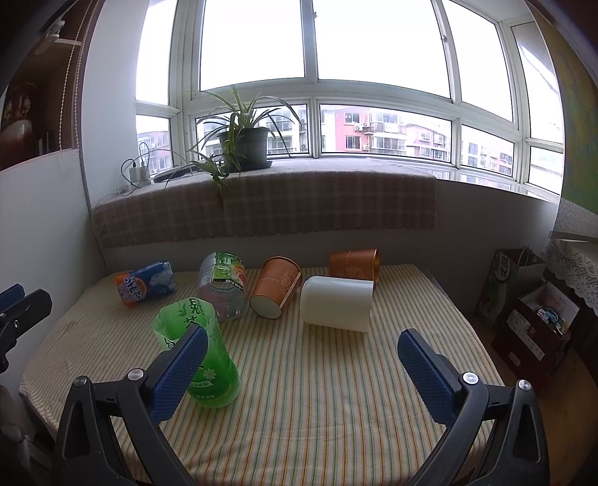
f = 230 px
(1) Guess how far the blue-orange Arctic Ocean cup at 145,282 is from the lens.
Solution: It's 375 millimeters away.
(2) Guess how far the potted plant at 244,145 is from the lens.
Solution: It's 540 millimeters away.
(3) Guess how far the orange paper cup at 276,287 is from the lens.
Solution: It's 345 millimeters away.
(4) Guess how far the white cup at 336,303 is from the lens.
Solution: It's 298 millimeters away.
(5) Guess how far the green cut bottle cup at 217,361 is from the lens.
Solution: It's 195 millimeters away.
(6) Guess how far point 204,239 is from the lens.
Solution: It's 516 millimeters away.
